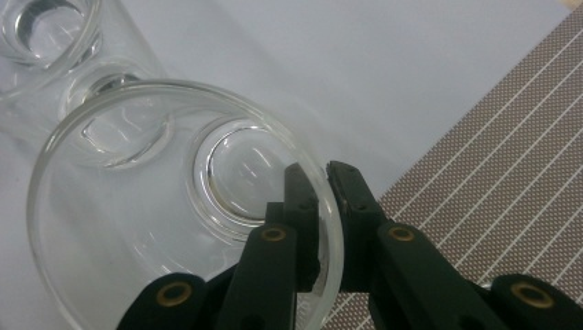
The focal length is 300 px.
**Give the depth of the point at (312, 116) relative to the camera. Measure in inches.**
About 6.9 in.

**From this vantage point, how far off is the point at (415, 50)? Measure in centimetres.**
Around 18.6 cm.

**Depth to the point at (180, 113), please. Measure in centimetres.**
16.4 cm or so.

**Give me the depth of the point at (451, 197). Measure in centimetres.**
The camera is 16.2 cm from the point at (451, 197).

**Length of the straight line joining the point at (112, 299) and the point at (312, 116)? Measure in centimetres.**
Approximately 14.5 cm.

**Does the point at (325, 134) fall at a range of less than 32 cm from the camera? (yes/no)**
yes

